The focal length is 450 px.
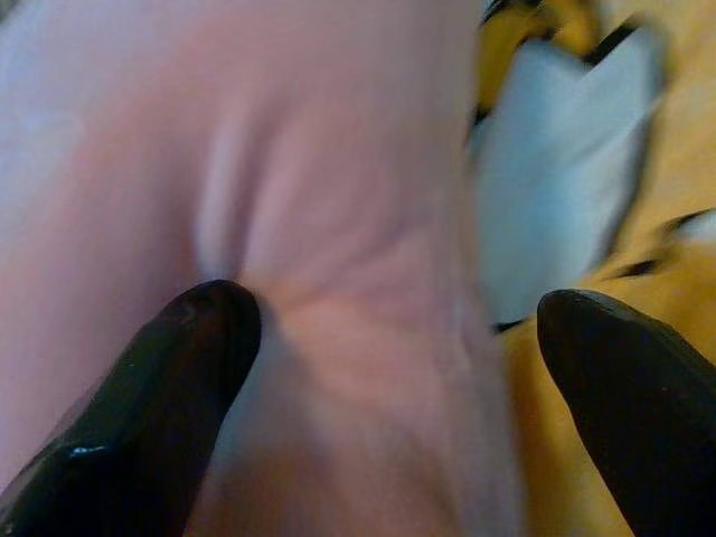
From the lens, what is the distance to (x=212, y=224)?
3.90 inches

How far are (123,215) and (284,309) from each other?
3.9cm

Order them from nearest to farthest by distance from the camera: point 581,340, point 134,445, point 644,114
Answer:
point 134,445 < point 581,340 < point 644,114

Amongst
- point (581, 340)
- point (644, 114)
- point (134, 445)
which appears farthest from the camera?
point (644, 114)

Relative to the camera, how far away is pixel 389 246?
0.338 feet

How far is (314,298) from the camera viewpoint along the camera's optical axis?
0.339 ft

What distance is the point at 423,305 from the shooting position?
0.105m

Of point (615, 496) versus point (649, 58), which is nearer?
point (615, 496)

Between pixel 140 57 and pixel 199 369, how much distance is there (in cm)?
6.8

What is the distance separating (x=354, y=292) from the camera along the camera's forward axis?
4.05 inches

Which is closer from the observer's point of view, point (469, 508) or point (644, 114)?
point (469, 508)

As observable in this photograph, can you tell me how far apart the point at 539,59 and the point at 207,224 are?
170 millimetres

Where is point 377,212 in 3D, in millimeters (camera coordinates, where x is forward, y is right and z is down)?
(102, 4, -12)

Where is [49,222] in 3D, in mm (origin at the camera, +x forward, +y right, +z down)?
(89, -61, -8)

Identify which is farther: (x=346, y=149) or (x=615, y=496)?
(x=346, y=149)

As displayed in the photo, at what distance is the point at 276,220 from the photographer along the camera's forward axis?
0.330 feet

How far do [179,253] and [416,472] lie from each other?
0.220 ft

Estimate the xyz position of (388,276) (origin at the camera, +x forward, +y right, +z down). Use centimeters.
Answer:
(10.3, 0.7, 0.3)

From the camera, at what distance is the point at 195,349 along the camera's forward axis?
0.073 meters

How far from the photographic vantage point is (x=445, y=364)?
102mm

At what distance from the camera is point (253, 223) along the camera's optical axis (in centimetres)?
10.0

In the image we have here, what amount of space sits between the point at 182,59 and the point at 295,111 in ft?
0.084

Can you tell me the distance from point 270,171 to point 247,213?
0.010m
